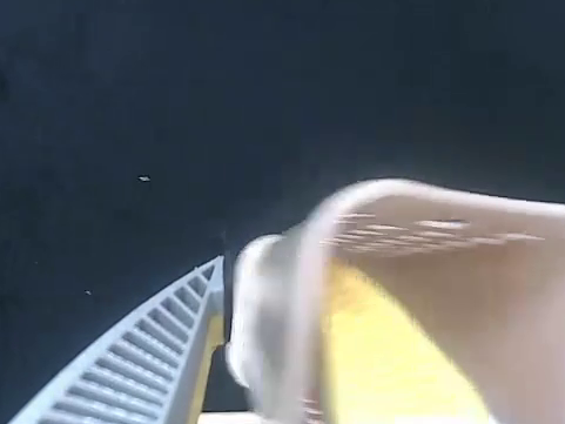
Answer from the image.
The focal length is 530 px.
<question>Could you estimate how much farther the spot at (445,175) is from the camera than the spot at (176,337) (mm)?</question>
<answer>173mm</answer>
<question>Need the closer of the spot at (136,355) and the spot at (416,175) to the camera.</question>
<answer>the spot at (136,355)</answer>
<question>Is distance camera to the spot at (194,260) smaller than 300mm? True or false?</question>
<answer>true</answer>
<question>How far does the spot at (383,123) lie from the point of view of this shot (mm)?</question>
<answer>279mm</answer>
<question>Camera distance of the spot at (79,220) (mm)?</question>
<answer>249mm</answer>
